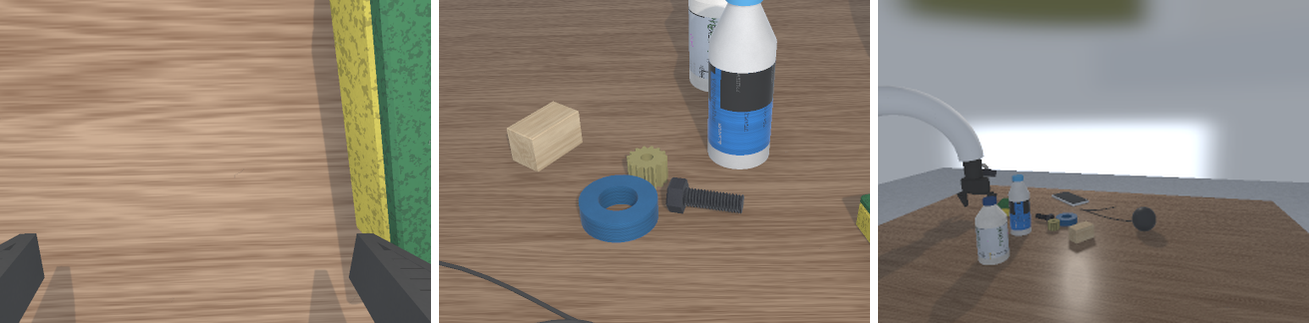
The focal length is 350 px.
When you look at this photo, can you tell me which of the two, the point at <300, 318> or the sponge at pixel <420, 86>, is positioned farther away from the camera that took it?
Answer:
point at <300, 318>
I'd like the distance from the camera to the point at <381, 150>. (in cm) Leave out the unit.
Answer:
9.7
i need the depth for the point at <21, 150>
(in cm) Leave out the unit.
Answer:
11.0
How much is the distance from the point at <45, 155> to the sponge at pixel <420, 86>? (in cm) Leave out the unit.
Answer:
10.7
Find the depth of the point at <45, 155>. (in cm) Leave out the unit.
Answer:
11.1
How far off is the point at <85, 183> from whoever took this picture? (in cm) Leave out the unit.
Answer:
11.6
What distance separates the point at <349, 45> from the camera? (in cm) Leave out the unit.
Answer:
9.8
